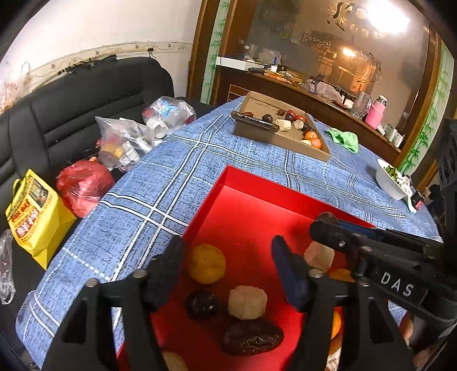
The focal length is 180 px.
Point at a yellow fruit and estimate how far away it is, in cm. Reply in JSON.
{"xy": [207, 264], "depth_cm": 12.6}
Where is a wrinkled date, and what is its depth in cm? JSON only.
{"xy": [253, 337], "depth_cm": 8.9}
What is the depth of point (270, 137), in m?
0.305
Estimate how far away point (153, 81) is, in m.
0.846
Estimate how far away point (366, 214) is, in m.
0.238
